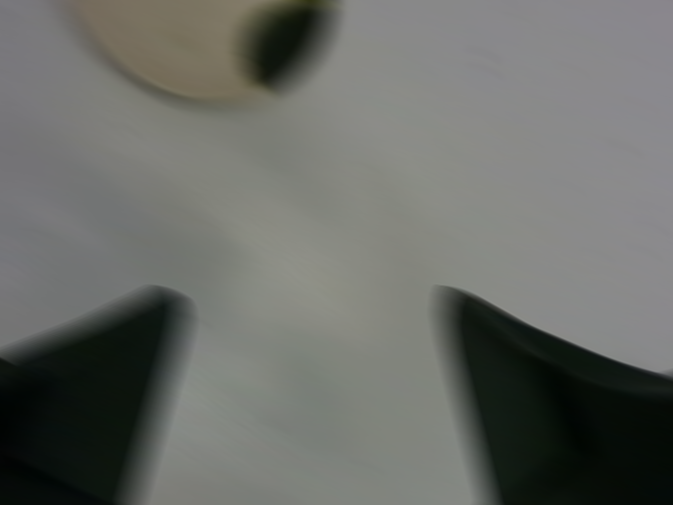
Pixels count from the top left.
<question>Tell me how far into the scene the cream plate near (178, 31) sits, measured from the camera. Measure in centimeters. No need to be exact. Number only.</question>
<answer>25</answer>
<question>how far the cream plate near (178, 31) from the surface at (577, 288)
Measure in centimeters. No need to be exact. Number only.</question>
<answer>39</answer>
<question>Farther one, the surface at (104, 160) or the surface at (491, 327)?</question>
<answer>surface at (104, 160)</answer>
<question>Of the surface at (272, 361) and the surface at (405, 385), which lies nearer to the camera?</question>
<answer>surface at (272, 361)</answer>
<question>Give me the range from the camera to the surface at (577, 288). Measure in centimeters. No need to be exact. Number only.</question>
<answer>42</answer>
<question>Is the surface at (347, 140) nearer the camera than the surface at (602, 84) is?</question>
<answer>Yes.</answer>
